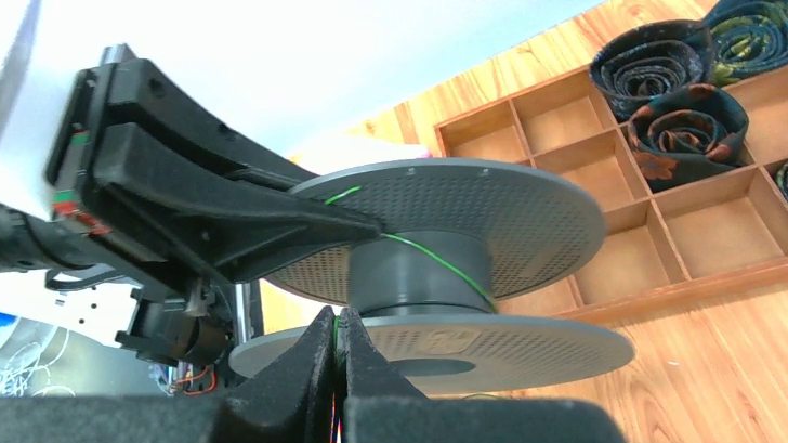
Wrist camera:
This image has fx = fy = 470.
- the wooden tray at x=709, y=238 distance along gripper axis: 8.1 inches
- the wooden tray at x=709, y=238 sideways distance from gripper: 12.9 inches right
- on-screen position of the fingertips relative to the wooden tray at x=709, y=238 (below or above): below
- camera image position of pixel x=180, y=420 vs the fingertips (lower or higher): lower
